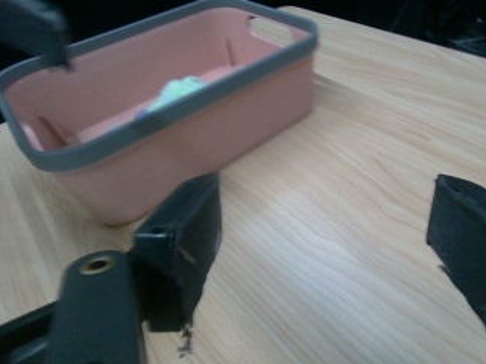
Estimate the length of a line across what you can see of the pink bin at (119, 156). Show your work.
Actual size ≈ 23.9 cm
Opposite edges: (30, 158), (312, 59)
Size in pixels = √((312 − 30)² + (158 − 59)²) = 299 px
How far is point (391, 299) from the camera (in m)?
0.215
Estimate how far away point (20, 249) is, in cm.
27.1
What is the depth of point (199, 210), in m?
0.081
